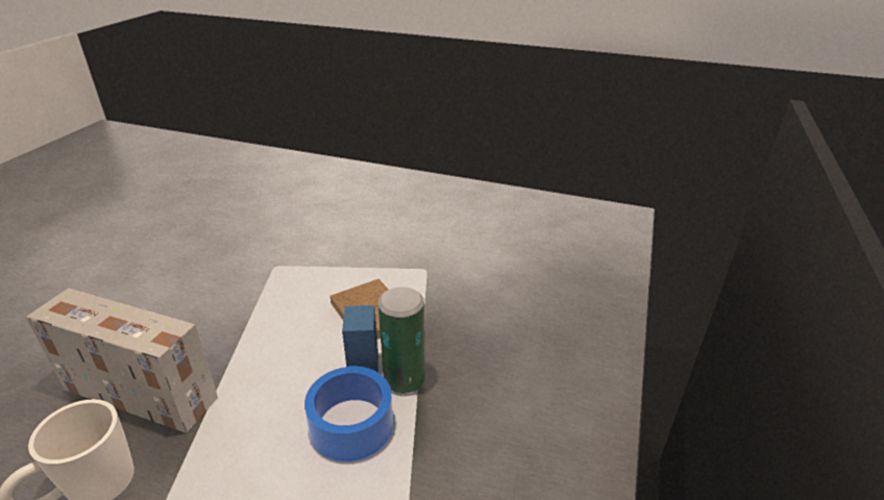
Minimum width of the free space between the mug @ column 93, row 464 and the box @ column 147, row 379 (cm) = 4.2
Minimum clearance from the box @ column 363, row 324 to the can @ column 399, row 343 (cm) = 0.7
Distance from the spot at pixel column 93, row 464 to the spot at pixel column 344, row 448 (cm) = 24.0
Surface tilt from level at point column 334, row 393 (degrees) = 90
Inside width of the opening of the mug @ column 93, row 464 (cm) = 6.9
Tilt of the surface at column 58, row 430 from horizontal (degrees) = 87
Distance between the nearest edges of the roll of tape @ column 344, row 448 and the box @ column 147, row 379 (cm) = 12.6
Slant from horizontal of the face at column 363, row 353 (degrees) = 90
